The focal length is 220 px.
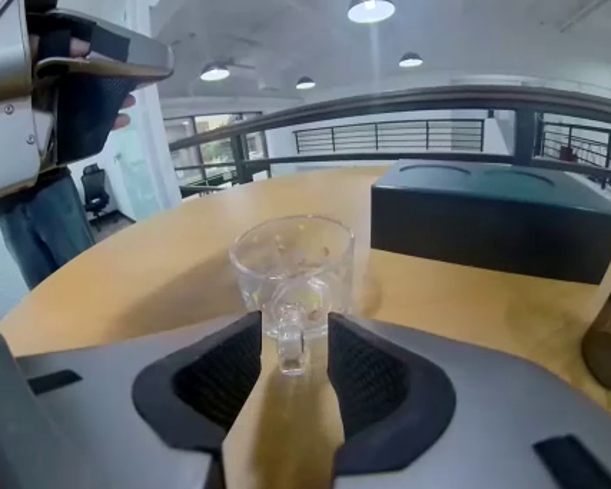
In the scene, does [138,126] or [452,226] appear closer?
[452,226]

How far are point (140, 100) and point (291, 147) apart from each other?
6.577 m

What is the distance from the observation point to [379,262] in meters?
0.204

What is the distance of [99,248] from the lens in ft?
1.011

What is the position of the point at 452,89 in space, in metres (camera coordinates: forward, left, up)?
(0.503, -0.478, 0.471)

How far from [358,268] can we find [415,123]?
20.670 feet

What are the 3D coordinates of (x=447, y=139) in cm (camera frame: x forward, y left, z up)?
(459.0, -368.3, 257.2)

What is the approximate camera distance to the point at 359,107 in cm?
68.5

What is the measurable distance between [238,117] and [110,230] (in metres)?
4.782

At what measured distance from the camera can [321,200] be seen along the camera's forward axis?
1.250 ft

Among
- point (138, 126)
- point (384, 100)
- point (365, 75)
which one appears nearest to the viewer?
point (384, 100)

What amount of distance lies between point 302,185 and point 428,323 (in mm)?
425

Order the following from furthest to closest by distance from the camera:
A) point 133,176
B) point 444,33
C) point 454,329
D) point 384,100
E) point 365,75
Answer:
point 365,75 → point 444,33 → point 133,176 → point 384,100 → point 454,329

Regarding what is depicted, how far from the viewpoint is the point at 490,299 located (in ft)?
0.455

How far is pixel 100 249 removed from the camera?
0.301 metres

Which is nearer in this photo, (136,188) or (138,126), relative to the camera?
(138,126)

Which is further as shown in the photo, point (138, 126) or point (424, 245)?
point (138, 126)

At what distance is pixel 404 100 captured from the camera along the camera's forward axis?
1.960ft

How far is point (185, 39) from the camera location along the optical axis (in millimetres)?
2554

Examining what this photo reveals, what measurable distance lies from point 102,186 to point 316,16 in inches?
209.68

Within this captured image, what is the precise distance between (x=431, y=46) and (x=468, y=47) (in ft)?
2.834

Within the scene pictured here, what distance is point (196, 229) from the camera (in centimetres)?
33.3

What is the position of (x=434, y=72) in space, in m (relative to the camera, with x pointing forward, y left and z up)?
(3.880, -3.271, 4.109)
